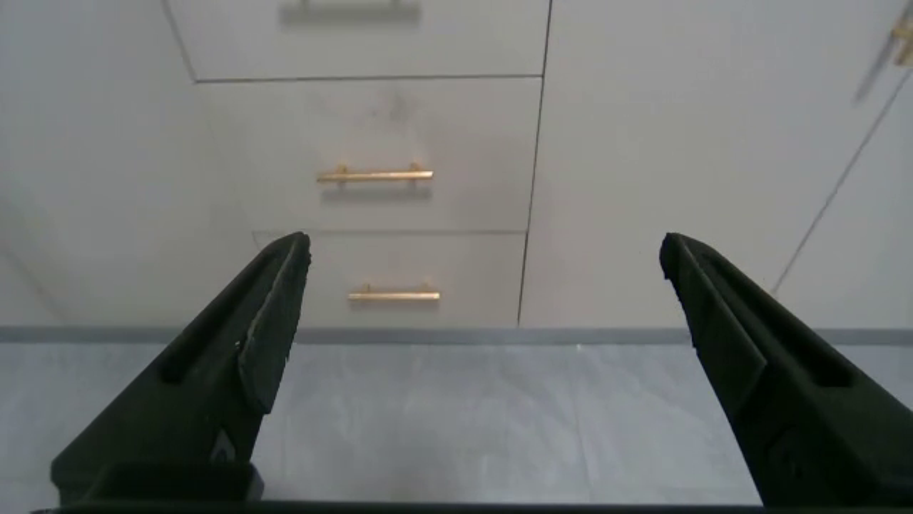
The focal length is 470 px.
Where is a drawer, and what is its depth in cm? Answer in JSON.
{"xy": [264, 37], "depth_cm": 50.7}
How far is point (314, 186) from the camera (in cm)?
64.2
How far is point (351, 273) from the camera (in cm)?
76.1
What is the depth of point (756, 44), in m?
0.508
